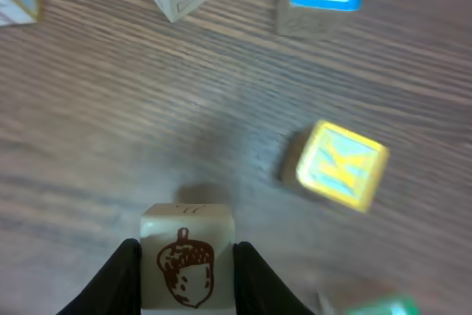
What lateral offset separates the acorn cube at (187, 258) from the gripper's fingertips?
3 millimetres to the left
